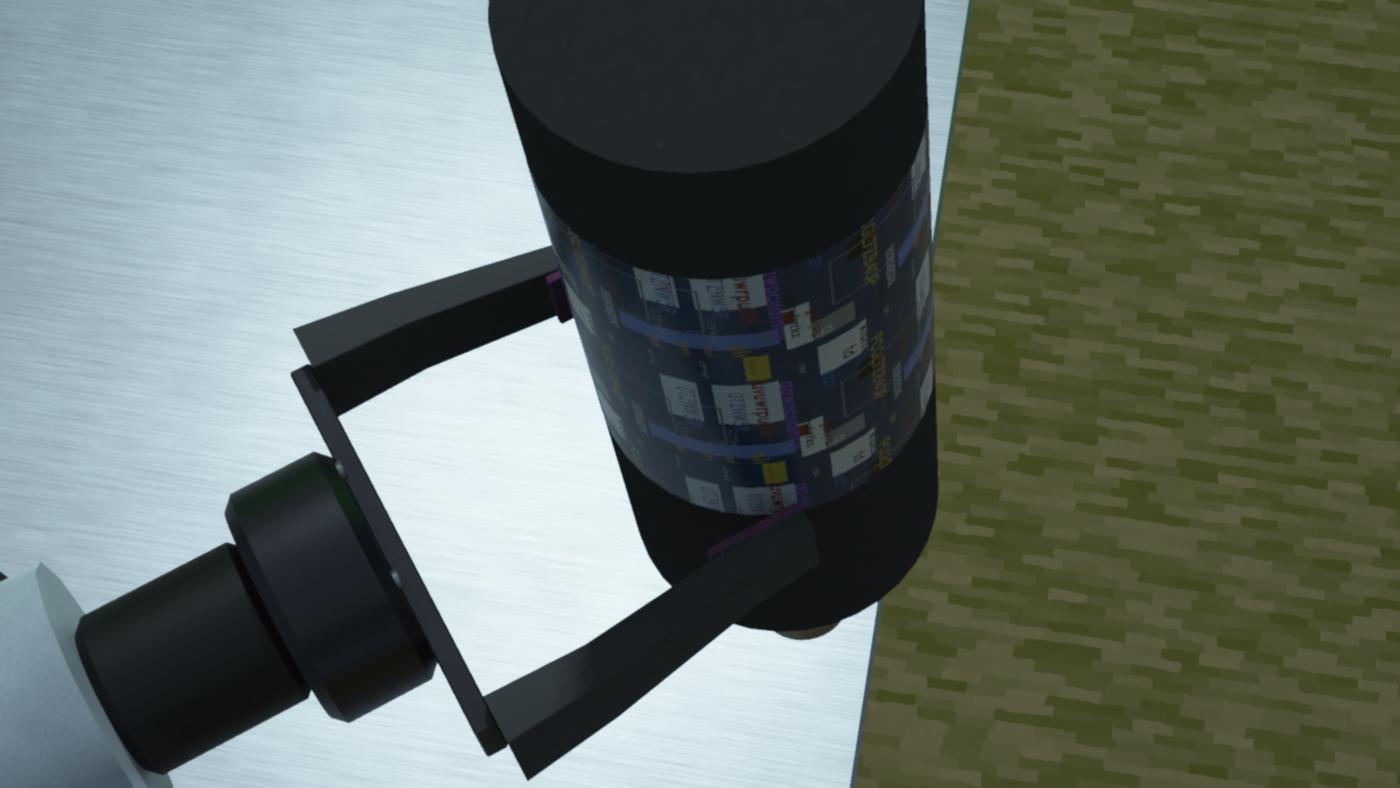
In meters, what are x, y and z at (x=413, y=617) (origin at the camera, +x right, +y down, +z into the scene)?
(-0.069, 0.054, 0.561)

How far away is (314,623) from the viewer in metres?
0.551

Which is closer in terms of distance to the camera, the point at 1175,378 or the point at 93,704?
the point at 93,704

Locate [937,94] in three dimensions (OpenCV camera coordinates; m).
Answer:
(0.106, -0.134, 1.038)

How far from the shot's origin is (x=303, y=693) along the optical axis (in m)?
0.572

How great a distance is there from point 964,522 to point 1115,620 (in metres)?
0.145

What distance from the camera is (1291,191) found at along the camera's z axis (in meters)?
2.063

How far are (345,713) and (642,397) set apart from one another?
110 millimetres

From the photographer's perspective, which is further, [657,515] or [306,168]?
[306,168]

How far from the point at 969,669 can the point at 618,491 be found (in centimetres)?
94.0

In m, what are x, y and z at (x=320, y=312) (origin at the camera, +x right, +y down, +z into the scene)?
(-0.160, -0.034, 0.978)

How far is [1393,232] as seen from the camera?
2.040 meters

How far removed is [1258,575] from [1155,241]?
33.2 centimetres

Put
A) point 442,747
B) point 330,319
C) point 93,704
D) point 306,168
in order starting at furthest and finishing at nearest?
point 306,168
point 442,747
point 330,319
point 93,704

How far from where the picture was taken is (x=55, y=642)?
54.1cm

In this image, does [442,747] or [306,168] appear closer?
[442,747]

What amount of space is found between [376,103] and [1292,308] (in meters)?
1.167

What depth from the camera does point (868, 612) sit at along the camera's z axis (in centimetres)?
90.5

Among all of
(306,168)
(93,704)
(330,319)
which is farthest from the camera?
(306,168)

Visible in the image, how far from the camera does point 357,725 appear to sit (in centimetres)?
88.0

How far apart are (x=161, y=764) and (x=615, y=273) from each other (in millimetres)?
178

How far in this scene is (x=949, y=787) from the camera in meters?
1.771

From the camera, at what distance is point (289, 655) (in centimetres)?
56.3
